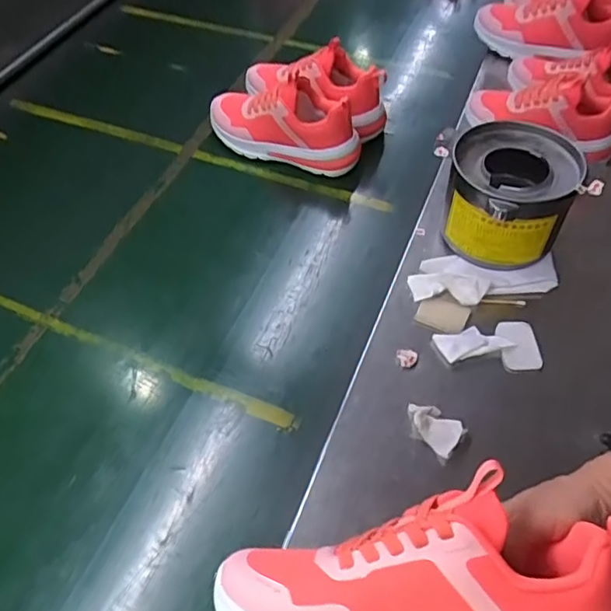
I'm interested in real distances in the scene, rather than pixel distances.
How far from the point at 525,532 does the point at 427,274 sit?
0.358 m

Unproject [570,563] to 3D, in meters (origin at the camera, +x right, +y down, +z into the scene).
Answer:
(0.160, 0.155, 0.337)

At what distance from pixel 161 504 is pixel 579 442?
0.407 meters

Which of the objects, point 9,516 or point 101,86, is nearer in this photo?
point 9,516

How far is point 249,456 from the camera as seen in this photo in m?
0.570

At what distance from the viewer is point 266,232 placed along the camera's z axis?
73.9 cm

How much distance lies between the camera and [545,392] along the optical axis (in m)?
0.573

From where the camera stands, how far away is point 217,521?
528 mm

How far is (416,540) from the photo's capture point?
32.3 centimetres

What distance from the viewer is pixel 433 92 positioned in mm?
940

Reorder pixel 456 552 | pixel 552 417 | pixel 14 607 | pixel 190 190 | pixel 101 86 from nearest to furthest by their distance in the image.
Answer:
pixel 456 552
pixel 14 607
pixel 552 417
pixel 190 190
pixel 101 86

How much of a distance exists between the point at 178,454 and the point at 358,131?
0.536 m

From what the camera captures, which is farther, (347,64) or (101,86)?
(101,86)

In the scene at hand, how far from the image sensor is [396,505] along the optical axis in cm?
51.0

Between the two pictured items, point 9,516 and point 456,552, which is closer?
point 456,552

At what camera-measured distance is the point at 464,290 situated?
2.073ft

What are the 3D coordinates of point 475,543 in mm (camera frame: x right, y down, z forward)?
(94, 132, 311)

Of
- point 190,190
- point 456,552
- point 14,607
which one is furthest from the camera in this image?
point 190,190

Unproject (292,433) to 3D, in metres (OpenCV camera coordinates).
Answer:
(-0.013, 0.134, 0.585)

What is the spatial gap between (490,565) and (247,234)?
523mm

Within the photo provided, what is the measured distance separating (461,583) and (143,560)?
31.8 cm

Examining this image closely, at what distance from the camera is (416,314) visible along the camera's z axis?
2.064 ft

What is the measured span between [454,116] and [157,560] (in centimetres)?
77.3
